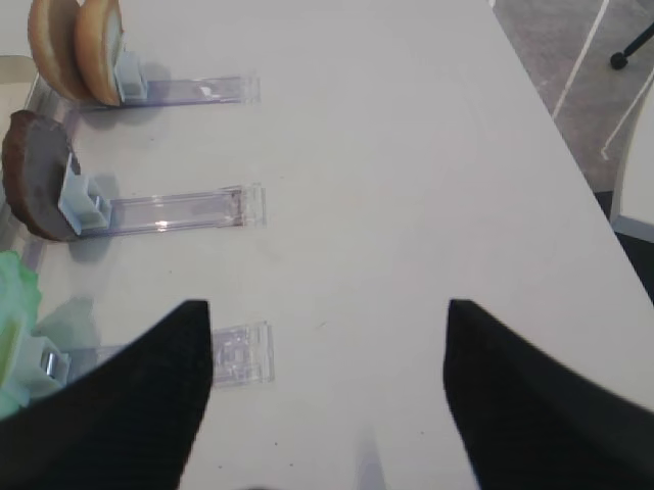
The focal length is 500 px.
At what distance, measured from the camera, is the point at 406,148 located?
0.446 m

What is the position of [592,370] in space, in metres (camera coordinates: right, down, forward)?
(0.171, 0.092, 0.329)

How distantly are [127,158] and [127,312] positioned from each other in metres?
0.151

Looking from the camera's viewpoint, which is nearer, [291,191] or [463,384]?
[463,384]

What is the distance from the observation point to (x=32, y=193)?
31.8 cm

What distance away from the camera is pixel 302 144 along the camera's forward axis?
1.468 ft

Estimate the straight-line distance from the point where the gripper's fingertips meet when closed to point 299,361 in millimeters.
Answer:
215

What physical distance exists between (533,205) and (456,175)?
0.220 feet

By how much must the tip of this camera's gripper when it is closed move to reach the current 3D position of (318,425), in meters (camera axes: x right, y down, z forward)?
(-0.007, 0.094, 0.181)

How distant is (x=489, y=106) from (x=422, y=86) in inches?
2.69

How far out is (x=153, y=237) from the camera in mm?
384

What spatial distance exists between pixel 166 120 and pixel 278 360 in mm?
258

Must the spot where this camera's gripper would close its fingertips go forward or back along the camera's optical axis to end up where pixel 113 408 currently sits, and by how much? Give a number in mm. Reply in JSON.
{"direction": "back", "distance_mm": 50}

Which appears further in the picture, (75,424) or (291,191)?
(291,191)

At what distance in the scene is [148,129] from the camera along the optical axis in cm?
45.5

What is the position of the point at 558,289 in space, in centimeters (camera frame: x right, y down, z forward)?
(16.6, 4.4, 36.4)

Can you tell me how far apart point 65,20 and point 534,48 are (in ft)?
6.057

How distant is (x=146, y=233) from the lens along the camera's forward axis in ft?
1.267

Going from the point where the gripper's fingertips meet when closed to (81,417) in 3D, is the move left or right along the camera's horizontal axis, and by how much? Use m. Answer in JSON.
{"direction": "left", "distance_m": 0.034}

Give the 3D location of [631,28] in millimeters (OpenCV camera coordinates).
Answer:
(1193, -799, 1991)

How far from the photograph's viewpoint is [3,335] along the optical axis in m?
0.279

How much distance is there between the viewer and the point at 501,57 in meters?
0.528

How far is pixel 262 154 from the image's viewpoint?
0.439m

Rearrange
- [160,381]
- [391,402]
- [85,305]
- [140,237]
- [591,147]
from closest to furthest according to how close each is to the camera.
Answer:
[160,381] → [391,402] → [85,305] → [140,237] → [591,147]

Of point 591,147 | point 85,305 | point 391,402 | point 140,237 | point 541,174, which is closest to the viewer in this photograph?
point 391,402

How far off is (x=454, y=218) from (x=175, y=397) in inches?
13.06

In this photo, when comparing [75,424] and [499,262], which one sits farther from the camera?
[499,262]
